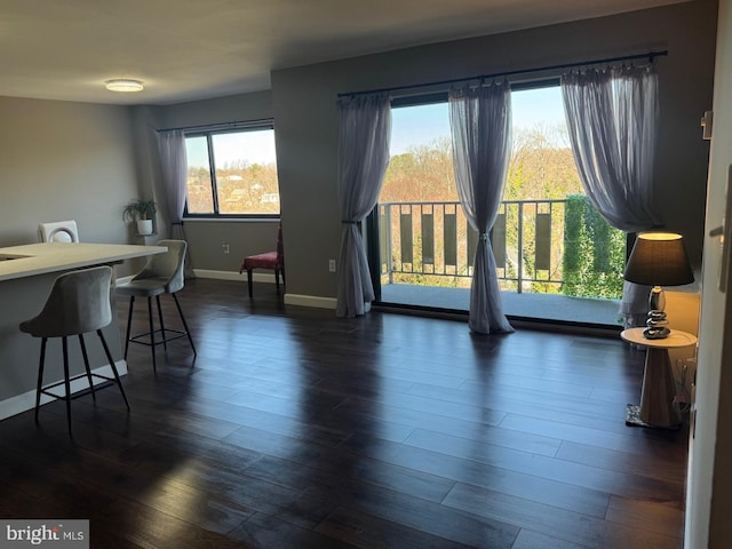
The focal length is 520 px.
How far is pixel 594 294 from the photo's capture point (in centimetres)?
479

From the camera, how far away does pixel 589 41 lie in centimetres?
399

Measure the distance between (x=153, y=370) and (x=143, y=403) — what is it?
622 mm

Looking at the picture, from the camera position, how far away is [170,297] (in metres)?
6.44

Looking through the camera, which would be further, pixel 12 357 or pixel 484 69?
pixel 484 69

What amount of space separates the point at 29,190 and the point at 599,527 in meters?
6.91

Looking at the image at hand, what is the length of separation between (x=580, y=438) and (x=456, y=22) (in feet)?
10.2

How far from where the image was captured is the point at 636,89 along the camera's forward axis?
381cm

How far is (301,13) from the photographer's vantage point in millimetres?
3559

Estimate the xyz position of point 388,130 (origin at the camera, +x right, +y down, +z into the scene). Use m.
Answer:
(0.21, -1.36, 4.91)

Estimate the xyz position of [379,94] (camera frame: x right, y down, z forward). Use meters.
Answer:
(0.12, -1.70, 4.87)

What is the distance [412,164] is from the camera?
17.3ft

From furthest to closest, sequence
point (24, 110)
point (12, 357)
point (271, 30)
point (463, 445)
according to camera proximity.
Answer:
point (24, 110) > point (271, 30) > point (12, 357) > point (463, 445)

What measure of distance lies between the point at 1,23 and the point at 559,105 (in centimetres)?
421

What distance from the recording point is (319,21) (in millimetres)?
3771

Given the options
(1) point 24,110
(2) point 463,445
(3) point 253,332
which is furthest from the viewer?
(1) point 24,110

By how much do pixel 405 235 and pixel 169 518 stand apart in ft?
13.5

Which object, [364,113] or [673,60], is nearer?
[673,60]

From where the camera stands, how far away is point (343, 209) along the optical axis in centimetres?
527

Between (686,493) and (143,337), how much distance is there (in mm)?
4279

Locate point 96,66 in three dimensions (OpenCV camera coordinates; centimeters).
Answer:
(-253, -195, 485)

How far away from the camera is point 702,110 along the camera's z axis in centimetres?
371

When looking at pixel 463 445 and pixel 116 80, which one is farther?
pixel 116 80
